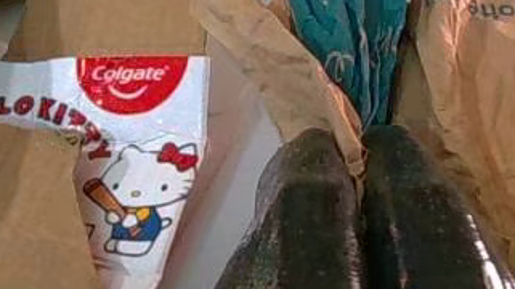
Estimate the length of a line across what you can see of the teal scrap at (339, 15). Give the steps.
True size ≈ 2.1 cm
Edges: (290, 7), (403, 27)
Size in the image = √((403 - 290)² + (27 - 7)²) = 115 px
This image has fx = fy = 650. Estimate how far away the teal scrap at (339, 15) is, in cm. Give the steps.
Depth = focal length × true size / size in the image = 650 × 2.1 / 115 = 11.9 cm
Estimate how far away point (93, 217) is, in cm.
15.3
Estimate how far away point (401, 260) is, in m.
0.065
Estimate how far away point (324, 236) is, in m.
0.066
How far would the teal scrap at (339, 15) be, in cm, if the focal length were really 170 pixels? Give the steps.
Depth = focal length × true size / size in the image = 170 × 2.1 / 115 = 3.1 cm
